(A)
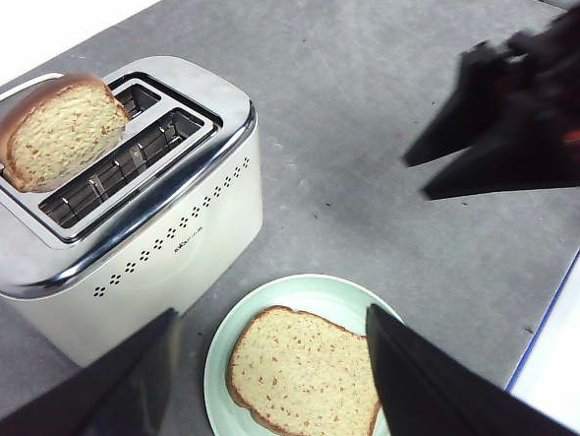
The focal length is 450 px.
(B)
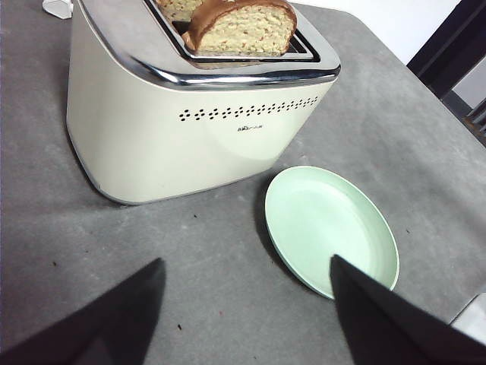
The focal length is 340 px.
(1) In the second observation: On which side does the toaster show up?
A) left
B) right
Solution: A) left
